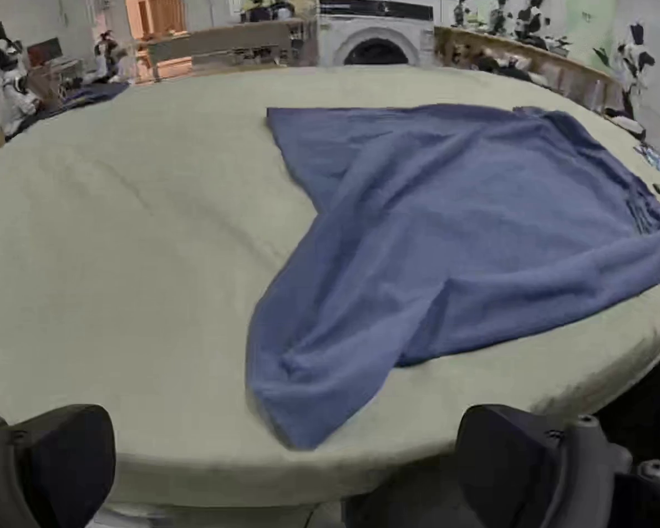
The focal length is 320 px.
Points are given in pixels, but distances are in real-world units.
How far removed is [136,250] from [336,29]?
4.731ft

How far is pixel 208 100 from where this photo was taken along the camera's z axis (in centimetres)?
56.0

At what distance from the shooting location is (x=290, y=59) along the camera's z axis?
1496 mm

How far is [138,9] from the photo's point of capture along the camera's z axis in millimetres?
3848

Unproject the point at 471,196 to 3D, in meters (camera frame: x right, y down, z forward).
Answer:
(0.141, -0.065, 0.291)

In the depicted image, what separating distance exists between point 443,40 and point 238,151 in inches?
60.95

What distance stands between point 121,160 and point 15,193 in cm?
18.7

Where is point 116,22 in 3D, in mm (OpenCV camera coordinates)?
(-3791, -4569, 3768)

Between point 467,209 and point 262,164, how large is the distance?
215 mm

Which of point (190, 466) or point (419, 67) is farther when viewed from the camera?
point (419, 67)

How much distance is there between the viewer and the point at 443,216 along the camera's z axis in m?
0.263

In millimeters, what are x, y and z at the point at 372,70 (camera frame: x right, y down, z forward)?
(149, -583, 846)

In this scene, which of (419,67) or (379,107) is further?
(419,67)

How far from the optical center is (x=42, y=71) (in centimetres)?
263.4

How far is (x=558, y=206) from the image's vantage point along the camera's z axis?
28.8cm

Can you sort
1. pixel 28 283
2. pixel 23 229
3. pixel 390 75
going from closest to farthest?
pixel 28 283, pixel 23 229, pixel 390 75

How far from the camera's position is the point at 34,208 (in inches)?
10.27

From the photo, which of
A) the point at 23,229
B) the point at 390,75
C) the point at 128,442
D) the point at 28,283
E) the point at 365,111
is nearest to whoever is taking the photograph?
the point at 128,442

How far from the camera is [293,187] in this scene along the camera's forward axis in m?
0.294

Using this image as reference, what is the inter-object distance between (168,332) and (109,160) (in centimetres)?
32.5

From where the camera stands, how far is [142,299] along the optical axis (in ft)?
0.616

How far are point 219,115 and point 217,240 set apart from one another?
33.7 cm
